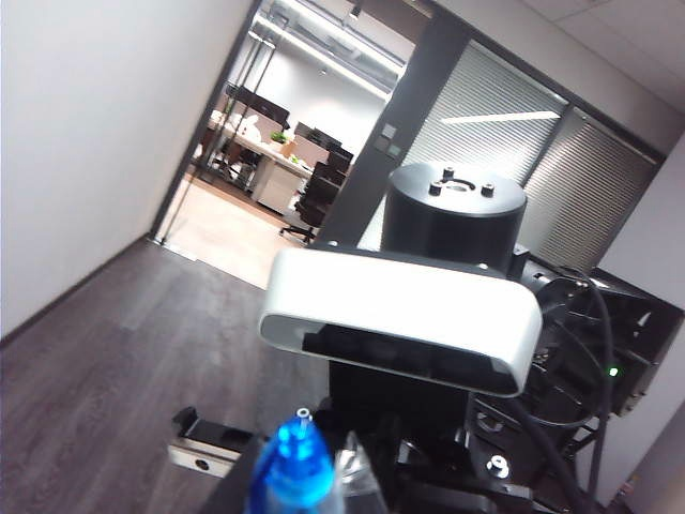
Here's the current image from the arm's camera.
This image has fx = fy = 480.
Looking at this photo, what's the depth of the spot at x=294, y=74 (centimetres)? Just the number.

454.6

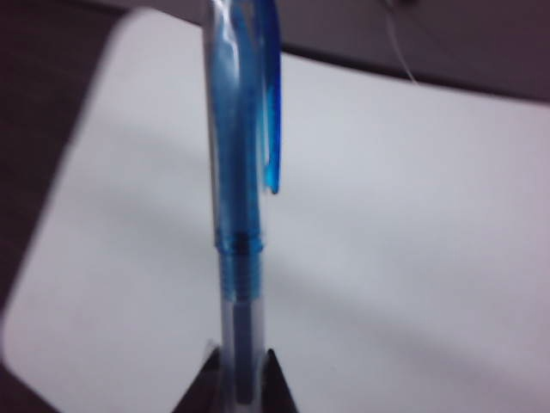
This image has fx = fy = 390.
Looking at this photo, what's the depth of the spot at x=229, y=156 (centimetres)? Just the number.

9.2

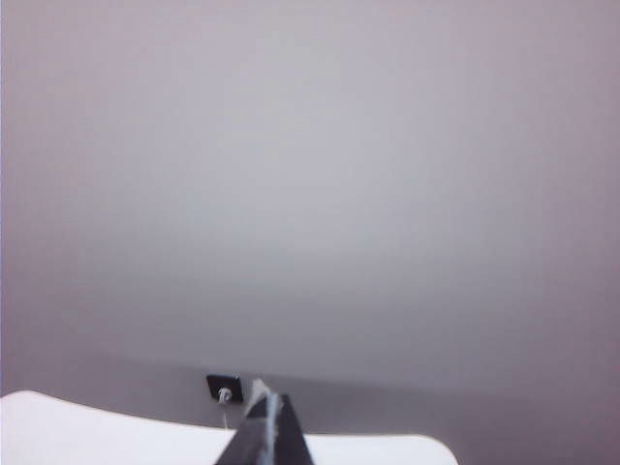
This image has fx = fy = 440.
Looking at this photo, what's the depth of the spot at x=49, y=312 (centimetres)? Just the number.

117.1

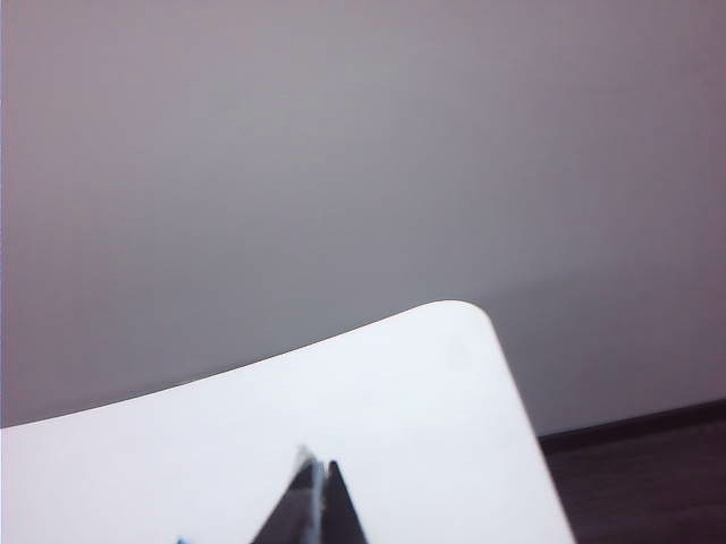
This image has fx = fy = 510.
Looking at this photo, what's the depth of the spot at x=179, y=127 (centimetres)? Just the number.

75.6

